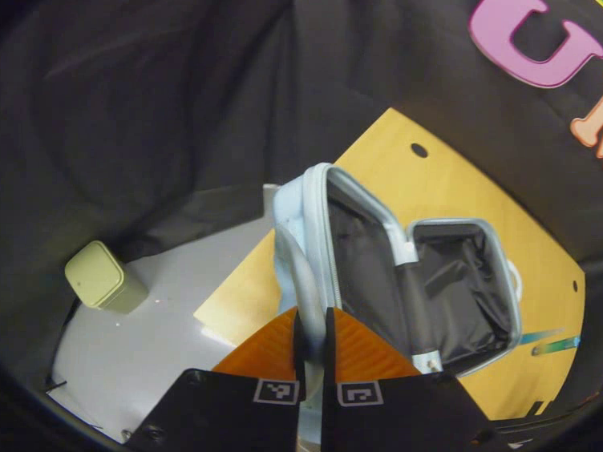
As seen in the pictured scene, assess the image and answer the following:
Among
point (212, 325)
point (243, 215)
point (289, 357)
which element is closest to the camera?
point (289, 357)

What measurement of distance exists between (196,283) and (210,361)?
0.317 m

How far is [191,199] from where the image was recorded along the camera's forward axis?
0.799m

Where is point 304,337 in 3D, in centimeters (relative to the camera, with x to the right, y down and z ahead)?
(0.0, 6.2, 11.4)

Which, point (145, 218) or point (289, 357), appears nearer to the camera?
point (289, 357)

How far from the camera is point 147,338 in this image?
69.5 cm

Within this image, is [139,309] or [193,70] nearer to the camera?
[193,70]

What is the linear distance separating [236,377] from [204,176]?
0.792 m

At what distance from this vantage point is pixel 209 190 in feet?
2.702

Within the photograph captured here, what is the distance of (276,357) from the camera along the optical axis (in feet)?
0.289

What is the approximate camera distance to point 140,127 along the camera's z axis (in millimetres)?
405

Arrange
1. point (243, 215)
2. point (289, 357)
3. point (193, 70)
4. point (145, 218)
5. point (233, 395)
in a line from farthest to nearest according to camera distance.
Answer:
point (243, 215) > point (145, 218) > point (193, 70) > point (289, 357) > point (233, 395)

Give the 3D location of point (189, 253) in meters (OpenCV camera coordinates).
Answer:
(-0.409, 0.119, 0.872)

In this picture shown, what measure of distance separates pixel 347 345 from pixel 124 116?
1.685 ft

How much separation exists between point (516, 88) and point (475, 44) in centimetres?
11.8

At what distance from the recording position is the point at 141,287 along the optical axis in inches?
27.47

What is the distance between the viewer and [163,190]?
25.38 inches

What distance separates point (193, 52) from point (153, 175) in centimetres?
35.3

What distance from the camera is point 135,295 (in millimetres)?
672

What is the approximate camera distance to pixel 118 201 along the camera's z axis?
0.509 meters

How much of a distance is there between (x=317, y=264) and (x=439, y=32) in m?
0.467

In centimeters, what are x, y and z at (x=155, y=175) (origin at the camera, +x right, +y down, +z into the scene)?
(-37.6, -13.6, 56.7)

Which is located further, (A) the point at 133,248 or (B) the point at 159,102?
(A) the point at 133,248
